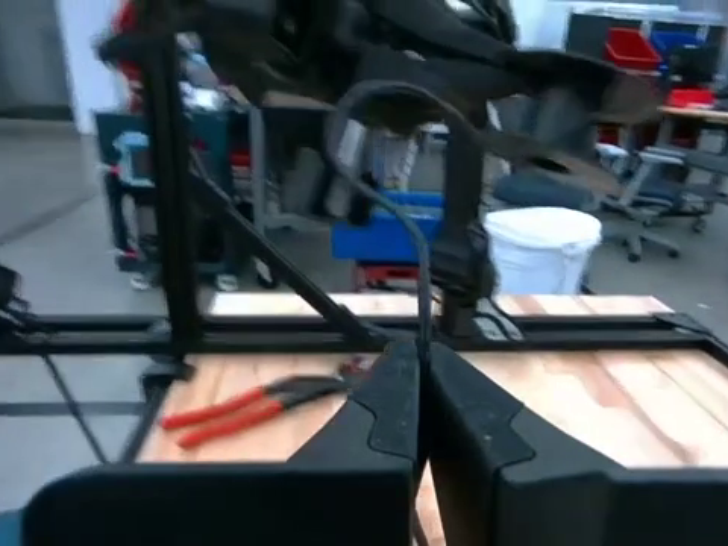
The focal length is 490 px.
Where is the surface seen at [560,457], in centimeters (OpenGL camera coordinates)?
(2.4, -2.2, -5.9)

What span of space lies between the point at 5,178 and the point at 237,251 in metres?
3.157

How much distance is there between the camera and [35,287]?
8.136 ft

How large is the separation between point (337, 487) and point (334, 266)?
2774mm

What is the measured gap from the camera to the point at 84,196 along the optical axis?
154.82 inches

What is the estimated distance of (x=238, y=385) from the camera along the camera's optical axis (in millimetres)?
575

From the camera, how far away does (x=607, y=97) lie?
189mm

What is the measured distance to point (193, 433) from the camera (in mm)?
485

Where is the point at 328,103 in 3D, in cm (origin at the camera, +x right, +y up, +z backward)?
(-1.8, 8.5, -24.8)

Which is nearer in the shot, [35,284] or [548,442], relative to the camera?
[548,442]

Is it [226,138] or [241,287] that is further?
[241,287]

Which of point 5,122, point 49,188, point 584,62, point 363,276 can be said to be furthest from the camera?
point 5,122

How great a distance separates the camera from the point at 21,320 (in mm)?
631

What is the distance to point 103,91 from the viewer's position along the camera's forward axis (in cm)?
506.8

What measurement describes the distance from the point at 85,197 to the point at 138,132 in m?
2.074

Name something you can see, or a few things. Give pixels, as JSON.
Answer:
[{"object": "cord", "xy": [426, 310]}]

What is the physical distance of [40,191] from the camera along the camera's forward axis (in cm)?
400.4

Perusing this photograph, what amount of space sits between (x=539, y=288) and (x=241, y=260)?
1.527 meters
